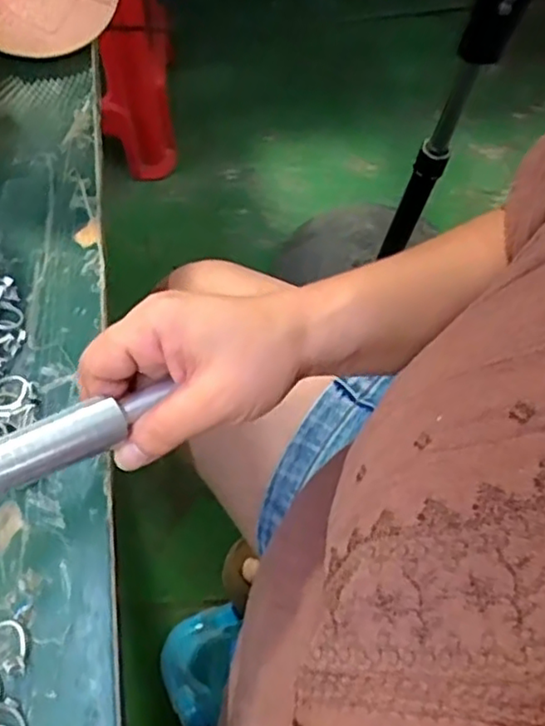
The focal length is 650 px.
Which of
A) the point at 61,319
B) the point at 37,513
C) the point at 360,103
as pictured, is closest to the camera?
the point at 37,513

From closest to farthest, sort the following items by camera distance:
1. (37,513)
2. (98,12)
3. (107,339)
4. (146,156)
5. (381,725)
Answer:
(381,725) < (107,339) < (37,513) < (98,12) < (146,156)

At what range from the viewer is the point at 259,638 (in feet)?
1.044

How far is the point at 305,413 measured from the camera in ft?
1.615

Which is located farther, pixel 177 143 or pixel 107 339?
pixel 177 143

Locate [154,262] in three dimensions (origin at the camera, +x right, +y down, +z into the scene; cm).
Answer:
(-21.7, -18.6, 117.7)

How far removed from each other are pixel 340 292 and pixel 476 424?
122 mm

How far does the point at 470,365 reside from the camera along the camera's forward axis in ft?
0.743

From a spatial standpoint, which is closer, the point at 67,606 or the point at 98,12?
the point at 67,606

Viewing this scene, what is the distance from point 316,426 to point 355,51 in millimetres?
1139

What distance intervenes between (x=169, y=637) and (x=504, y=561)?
87.8 cm

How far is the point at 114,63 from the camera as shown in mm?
1030

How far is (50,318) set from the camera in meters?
0.360

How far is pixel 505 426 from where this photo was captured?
0.204 m

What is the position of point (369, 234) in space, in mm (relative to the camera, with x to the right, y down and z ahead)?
(188, -251, 1257)

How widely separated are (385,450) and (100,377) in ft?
0.424

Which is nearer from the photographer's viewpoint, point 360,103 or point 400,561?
point 400,561

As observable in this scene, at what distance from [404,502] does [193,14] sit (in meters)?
1.434

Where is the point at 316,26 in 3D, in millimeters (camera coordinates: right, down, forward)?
(92, -714, 1331)

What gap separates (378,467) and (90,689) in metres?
0.165

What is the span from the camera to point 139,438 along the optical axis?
0.289m

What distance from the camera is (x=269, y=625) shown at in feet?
1.026

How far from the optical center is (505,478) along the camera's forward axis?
19.7 cm
